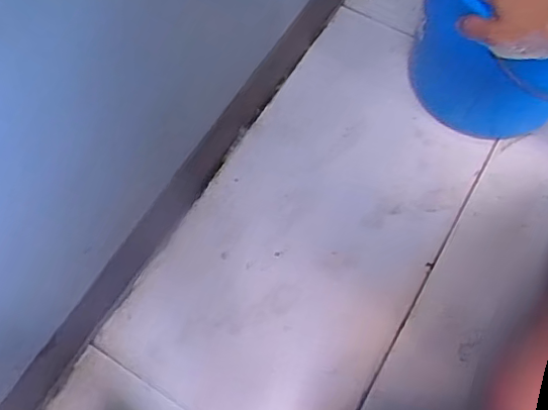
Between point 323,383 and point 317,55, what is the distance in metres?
0.454

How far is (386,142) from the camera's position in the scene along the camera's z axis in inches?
31.76

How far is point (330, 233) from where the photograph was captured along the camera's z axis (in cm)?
76.1

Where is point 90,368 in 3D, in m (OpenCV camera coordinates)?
(-0.222, 0.197, 0.698)

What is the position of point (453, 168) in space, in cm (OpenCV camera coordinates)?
(23.5, -4.9, 79.1)

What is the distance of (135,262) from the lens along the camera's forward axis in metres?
0.743

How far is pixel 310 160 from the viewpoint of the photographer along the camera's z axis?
79.4 centimetres

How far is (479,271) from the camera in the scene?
2.428 ft

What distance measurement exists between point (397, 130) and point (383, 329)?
0.269 m

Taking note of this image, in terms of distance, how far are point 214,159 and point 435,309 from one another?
0.338 metres

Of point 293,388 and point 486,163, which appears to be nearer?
point 293,388

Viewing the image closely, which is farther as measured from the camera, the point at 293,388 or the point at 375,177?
the point at 375,177

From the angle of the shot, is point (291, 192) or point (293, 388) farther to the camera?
point (291, 192)

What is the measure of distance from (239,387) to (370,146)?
35.8 cm

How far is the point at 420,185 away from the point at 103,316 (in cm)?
44.0

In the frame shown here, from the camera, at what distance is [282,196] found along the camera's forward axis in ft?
2.548

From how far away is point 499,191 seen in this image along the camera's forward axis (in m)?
0.776

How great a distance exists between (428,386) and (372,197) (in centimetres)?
23.8

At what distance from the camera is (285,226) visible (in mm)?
760

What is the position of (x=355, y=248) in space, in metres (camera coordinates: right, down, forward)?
(0.103, 0.056, 0.757)

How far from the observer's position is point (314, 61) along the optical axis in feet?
2.785
